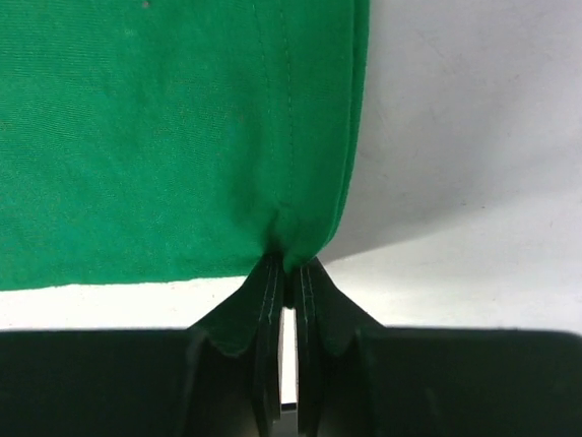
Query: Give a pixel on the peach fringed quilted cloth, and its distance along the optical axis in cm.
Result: I can't spot any peach fringed quilted cloth.
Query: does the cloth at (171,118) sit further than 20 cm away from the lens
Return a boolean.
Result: false
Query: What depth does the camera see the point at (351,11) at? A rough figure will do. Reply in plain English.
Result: Close to 9 cm.
